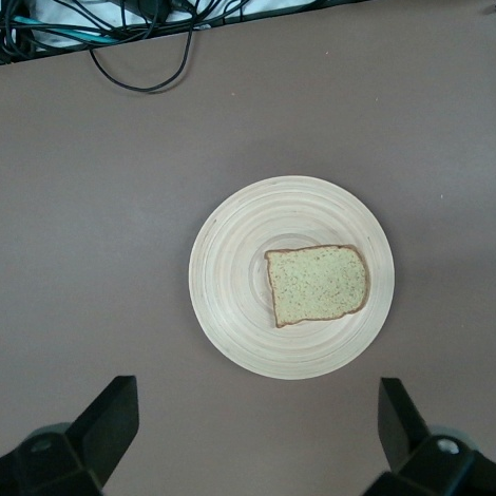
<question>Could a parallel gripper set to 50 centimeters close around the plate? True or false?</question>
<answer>True</answer>
